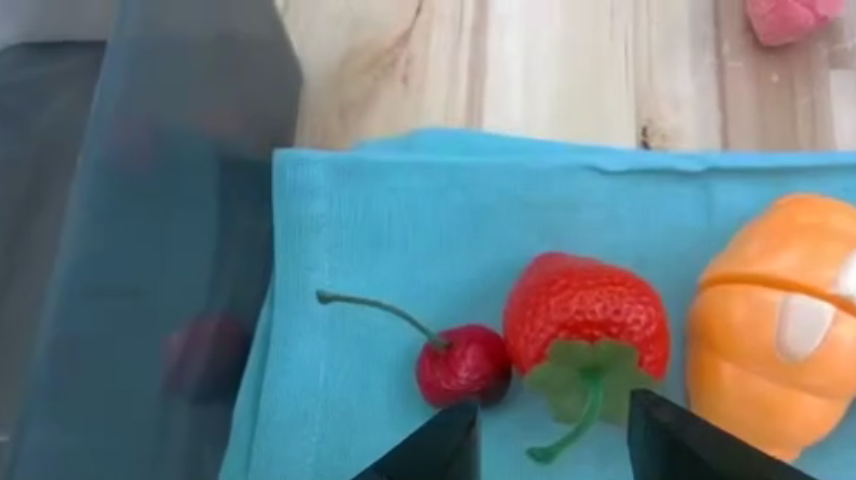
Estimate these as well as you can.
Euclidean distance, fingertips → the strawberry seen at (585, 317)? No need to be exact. 1 inch
